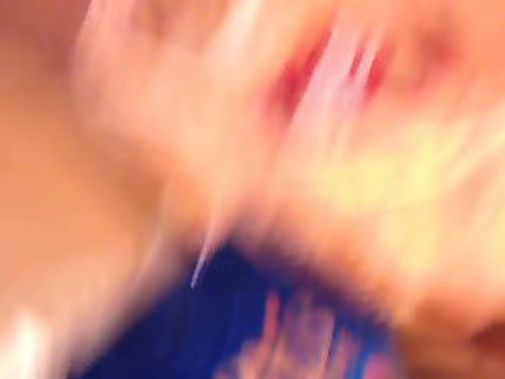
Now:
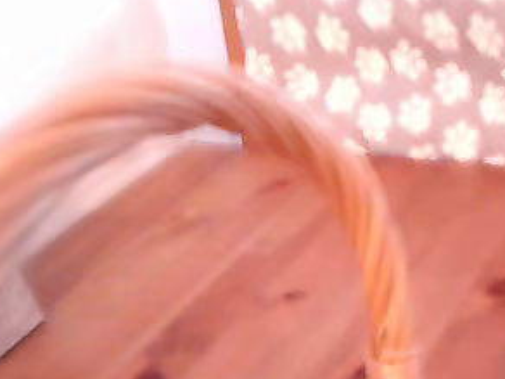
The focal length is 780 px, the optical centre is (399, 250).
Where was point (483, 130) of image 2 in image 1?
out of view
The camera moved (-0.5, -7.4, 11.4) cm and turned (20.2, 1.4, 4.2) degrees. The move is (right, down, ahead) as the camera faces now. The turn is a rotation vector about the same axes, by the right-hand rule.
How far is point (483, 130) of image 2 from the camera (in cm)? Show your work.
Match in image 1: out of view, so can't triangulate
Depth ≈ 63.1 cm
